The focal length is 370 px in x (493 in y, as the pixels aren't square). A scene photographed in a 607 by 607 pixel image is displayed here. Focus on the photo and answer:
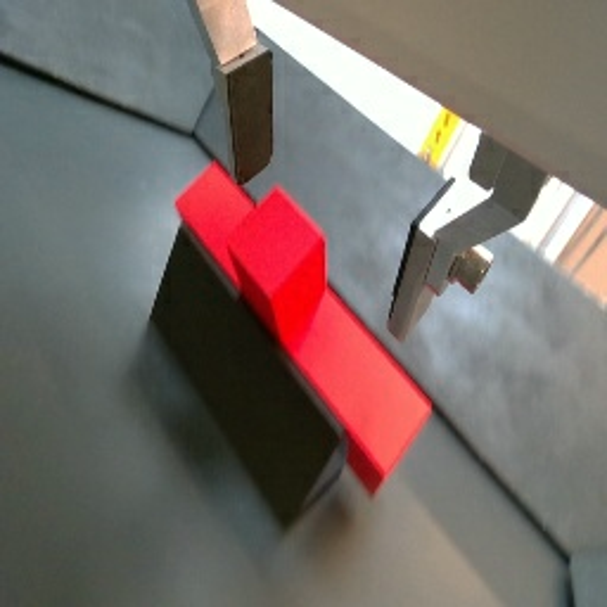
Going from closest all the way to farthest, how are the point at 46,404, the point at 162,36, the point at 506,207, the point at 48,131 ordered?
the point at 506,207
the point at 46,404
the point at 48,131
the point at 162,36

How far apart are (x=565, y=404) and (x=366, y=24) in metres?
0.385

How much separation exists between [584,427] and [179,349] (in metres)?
0.361

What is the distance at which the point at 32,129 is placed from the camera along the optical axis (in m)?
0.289

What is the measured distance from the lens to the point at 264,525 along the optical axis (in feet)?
0.547

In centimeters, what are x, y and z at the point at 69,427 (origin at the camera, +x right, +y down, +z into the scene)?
(-9.0, 3.6, 14.6)

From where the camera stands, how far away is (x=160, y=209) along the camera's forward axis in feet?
1.046

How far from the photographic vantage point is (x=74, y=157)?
11.65 inches

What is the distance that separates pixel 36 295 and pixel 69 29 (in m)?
0.306

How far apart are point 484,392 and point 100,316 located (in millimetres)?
333

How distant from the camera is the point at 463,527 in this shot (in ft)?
0.832

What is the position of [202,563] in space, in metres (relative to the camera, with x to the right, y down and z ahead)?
(-0.035, 0.073, 0.140)

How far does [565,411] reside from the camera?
1.128 ft

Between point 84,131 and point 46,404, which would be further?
point 84,131

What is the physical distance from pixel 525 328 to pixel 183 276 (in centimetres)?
34.5

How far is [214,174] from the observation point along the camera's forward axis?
0.700ft

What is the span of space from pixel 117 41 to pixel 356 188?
1.007 feet

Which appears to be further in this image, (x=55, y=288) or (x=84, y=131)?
(x=84, y=131)

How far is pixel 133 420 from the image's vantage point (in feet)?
0.540

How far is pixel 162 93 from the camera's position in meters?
0.475

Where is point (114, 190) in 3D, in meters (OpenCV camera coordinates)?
(-0.146, -0.069, 0.296)

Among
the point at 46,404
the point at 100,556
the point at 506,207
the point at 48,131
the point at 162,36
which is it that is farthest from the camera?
the point at 162,36

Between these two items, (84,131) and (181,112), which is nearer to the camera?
(84,131)
